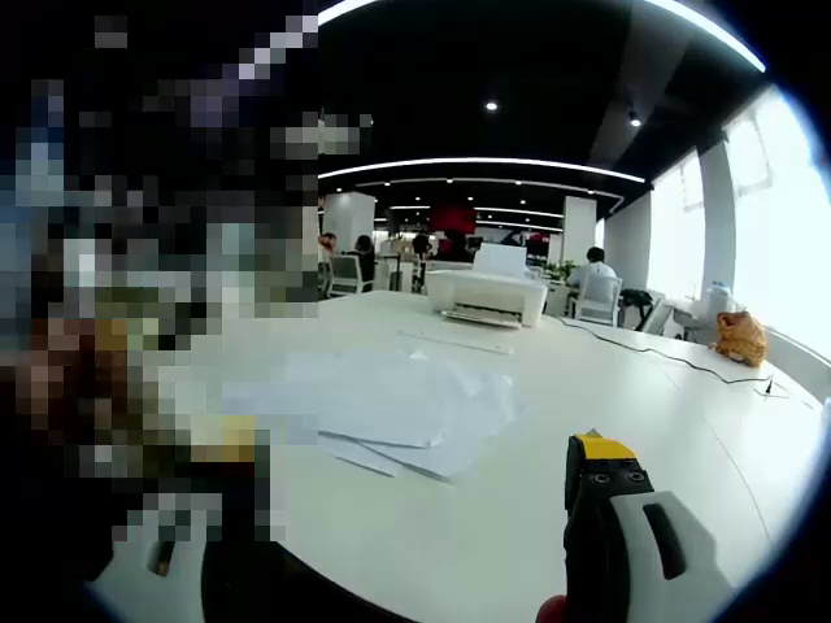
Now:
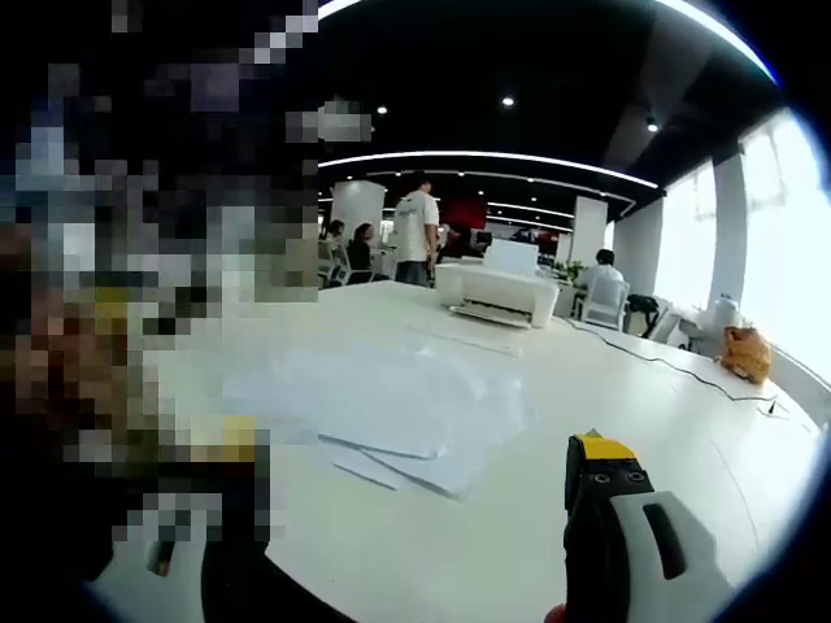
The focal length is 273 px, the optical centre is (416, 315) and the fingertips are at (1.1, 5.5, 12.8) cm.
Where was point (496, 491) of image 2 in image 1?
[489, 476]
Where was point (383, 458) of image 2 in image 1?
[381, 449]
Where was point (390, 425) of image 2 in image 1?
[386, 420]
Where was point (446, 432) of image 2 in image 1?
[441, 425]
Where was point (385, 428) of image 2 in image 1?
[382, 423]
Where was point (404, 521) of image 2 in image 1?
[402, 504]
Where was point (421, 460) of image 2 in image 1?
[416, 449]
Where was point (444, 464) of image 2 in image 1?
[439, 452]
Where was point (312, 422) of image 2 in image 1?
[312, 421]
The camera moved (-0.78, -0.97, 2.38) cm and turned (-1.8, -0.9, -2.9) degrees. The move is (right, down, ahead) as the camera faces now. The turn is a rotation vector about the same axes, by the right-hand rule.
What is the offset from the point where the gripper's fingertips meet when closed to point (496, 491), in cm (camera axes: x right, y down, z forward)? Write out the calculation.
Match in image 1: (489, 476)
Lens distortion: too large to triangulate
Depth ≈ 21.6 cm
Right of the camera ≈ 7.7 cm
Down from the camera ≈ 17.0 cm
From the fingertips = (right, down, depth) - fingertips = (7.7, 17.0, 21.6) - (1.1, 5.5, 12.8) = (6.6, 11.5, 8.8) cm
Between the fingers? no
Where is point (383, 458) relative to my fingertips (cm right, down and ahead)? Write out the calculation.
Match in image 1: (381, 449)
Lens distortion: too large to triangulate
Depth ≈ 25.1 cm
Right of the camera ≈ -3.4 cm
Down from the camera ≈ 14.7 cm
From the fingertips = (right, down, depth) - fingertips = (-3.4, 14.7, 25.1) - (1.1, 5.5, 12.8) = (-4.5, 9.2, 12.3) cm
Between the fingers? no
